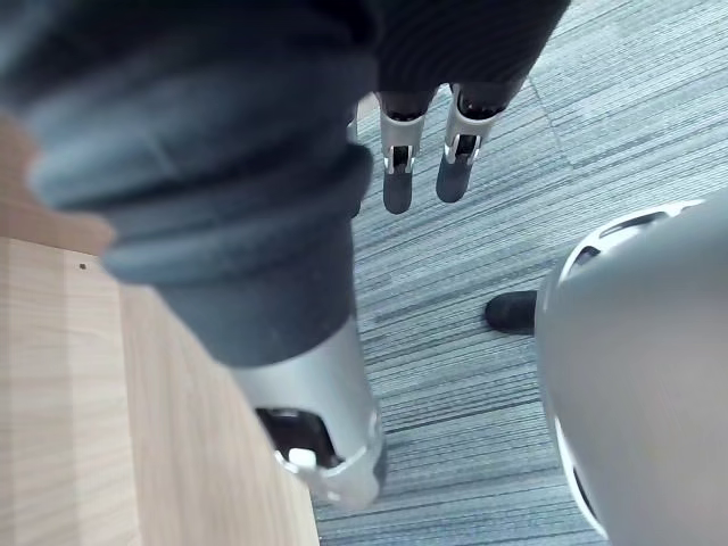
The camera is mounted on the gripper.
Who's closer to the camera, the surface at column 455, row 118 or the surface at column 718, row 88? The surface at column 455, row 118.
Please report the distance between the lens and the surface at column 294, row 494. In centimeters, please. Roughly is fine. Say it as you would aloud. Fifty-eight centimetres.
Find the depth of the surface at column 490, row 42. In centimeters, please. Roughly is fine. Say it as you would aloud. Six centimetres.
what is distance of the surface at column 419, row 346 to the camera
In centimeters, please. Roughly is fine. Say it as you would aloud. Fifty-nine centimetres.
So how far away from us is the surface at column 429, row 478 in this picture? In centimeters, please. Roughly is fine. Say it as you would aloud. Fifty-five centimetres.
